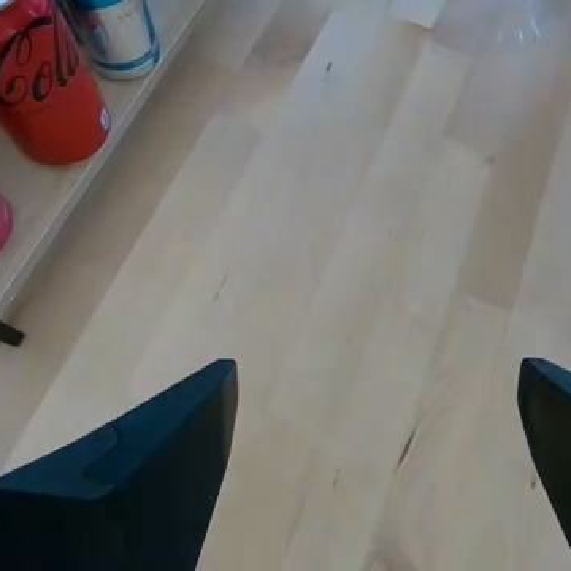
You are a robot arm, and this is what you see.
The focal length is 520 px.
How far off is the red can near [5, 38] from the hand's fingertips?
=> The straight-line distance between the gripper tips and the red can near [5, 38] is 26.3 cm.
